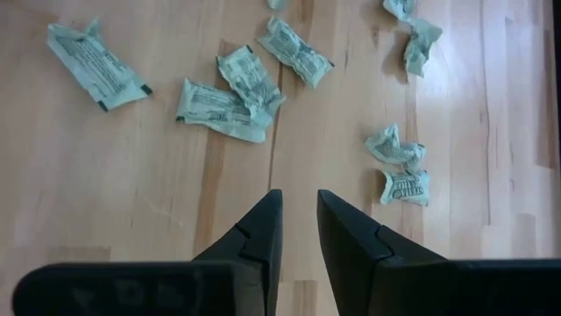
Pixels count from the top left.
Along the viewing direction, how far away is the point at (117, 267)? 3.6 cm from the camera.
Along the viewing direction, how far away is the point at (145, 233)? 16.2 cm from the camera.
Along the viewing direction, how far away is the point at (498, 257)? 27.3 cm from the camera.
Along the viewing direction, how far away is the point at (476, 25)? 29.6 cm from the camera.
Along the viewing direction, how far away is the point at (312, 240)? 20.0 cm from the camera.
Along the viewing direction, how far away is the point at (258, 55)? 19.9 cm from the camera.
